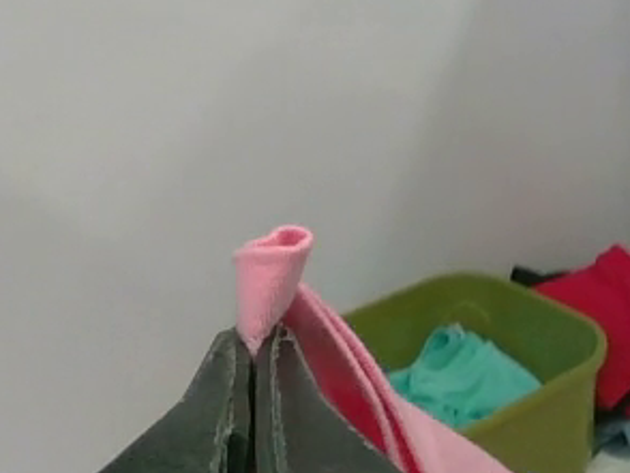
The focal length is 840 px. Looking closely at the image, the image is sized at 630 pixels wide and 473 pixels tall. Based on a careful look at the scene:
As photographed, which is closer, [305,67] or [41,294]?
[41,294]

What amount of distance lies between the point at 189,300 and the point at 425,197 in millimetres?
323

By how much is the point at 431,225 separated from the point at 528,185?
0.157m

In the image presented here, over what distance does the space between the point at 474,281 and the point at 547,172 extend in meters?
0.189

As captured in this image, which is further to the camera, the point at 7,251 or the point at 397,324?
the point at 397,324

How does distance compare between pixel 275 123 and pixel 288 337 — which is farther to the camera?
pixel 275 123

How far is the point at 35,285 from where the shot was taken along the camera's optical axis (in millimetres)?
834

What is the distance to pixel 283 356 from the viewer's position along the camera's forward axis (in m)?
0.121

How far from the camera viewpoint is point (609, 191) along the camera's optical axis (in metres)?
1.205

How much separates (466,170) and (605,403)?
12.70 inches

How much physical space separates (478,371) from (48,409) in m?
0.517

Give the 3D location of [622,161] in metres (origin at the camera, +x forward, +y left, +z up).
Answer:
(1.198, -0.428, 0.105)

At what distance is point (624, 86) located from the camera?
3.800 feet

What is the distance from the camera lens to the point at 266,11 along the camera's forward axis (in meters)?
0.875

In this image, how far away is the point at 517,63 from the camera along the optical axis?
105.7 cm

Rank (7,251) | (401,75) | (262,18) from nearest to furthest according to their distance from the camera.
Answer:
1. (7,251)
2. (262,18)
3. (401,75)

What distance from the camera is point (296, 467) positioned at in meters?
0.082

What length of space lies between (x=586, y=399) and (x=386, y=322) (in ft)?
0.873

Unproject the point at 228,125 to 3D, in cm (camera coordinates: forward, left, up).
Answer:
(89.0, 9.3, 11.8)

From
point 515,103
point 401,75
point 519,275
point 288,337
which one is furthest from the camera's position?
point 519,275

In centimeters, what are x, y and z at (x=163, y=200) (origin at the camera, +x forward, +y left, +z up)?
(87.8, 16.0, 3.8)

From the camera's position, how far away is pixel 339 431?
93 mm

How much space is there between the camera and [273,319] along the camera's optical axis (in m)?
0.142
